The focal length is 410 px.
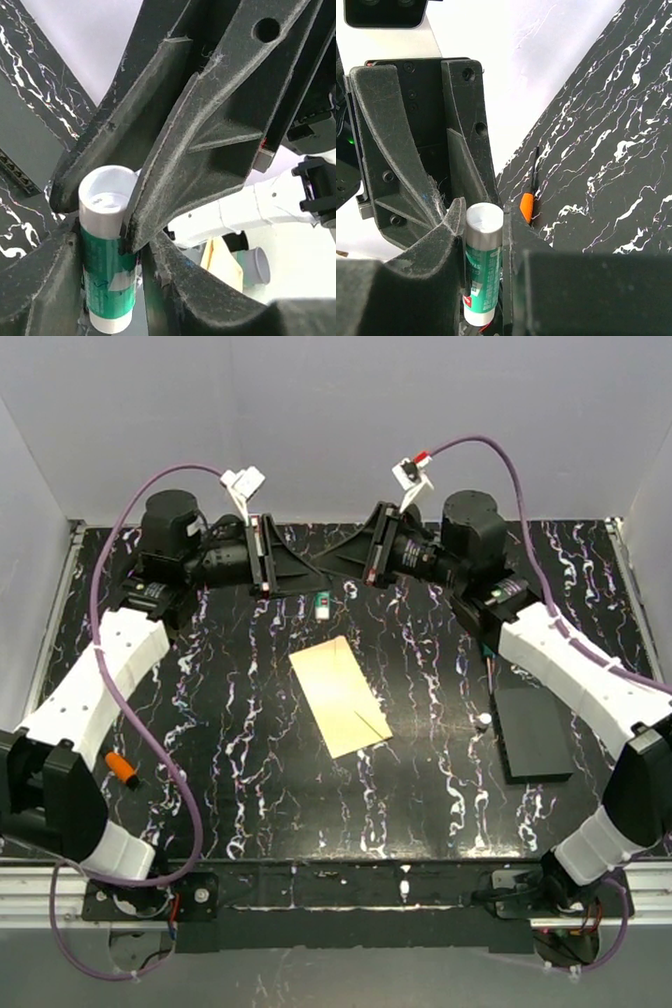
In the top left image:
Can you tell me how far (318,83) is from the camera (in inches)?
10.51

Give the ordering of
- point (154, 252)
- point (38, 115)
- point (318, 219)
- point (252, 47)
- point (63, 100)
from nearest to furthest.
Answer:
point (154, 252), point (252, 47), point (318, 219), point (38, 115), point (63, 100)

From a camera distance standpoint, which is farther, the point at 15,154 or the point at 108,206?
the point at 15,154

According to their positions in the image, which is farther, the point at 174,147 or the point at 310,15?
the point at 310,15

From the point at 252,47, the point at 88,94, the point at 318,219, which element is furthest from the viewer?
the point at 88,94

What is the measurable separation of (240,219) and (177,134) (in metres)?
0.463

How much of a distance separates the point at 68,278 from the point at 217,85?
0.073 meters

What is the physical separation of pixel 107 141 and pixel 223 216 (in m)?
0.476

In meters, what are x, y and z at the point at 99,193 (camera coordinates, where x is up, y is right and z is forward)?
(-0.007, -0.020, 0.115)

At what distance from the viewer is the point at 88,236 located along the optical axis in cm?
12.0

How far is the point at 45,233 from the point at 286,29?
1.673ft

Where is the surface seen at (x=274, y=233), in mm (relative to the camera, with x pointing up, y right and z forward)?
(-502, 803, 3210)

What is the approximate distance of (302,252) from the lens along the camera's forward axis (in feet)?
9.831

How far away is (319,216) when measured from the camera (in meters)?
0.519

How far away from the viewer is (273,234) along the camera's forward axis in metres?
3.200

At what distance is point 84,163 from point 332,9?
113 millimetres

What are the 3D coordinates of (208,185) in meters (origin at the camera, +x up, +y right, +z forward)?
(-0.007, 0.015, 0.161)

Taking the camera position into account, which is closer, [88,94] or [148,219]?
[148,219]

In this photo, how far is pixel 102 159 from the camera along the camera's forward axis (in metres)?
0.118

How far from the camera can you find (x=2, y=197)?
0.519 metres

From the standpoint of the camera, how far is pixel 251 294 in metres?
2.920

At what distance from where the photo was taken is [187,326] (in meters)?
0.046

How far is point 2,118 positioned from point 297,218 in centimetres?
40.8
